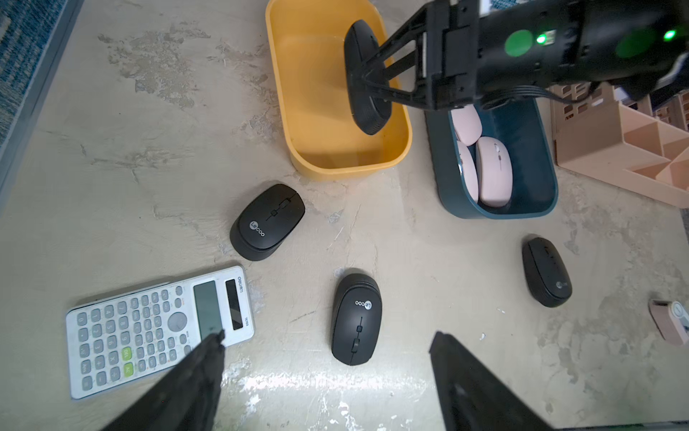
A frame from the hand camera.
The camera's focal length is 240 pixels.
* **true width of the side black mouse at <549, 282> (m):** 0.057
* **nearer item, the white calculator vs the dark teal plastic bin:** white calculator
* **the side black mouse at <549, 282> → the dark teal plastic bin at <513, 123> length (m):** 0.239
